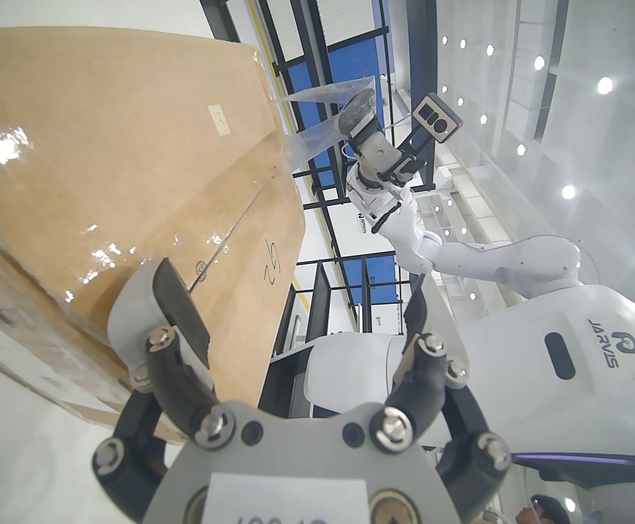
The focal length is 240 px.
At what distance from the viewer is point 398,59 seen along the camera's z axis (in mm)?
2457

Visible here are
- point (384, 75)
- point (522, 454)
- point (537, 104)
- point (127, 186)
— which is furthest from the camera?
point (537, 104)

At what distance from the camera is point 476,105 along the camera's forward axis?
4.30 metres

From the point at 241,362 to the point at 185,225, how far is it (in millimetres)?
104

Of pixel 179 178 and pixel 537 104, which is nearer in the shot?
pixel 179 178

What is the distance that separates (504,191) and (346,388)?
5302mm

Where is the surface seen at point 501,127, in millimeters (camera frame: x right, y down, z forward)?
(3529, -2462, 3976)

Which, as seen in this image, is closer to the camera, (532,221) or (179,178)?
(179,178)

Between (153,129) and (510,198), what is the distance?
551.5cm

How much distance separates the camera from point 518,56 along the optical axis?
3.36 metres

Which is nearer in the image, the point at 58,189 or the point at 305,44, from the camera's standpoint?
the point at 58,189

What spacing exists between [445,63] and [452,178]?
237.4 centimetres

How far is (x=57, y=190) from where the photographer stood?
0.07 metres

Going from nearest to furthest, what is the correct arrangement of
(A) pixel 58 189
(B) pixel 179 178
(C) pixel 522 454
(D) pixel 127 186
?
(A) pixel 58 189 → (D) pixel 127 186 → (B) pixel 179 178 → (C) pixel 522 454

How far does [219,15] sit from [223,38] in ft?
0.26

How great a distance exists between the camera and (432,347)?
7.6 centimetres

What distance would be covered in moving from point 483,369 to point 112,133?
1.687 ft

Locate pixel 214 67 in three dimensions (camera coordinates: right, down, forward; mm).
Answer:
(-68, -151, 173)

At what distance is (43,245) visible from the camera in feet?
0.22

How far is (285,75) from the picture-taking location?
8.225ft

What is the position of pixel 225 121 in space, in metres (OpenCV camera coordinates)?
(-0.061, -0.113, 0.182)

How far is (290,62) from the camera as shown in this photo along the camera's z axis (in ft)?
7.87

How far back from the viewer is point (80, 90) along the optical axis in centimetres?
8.1
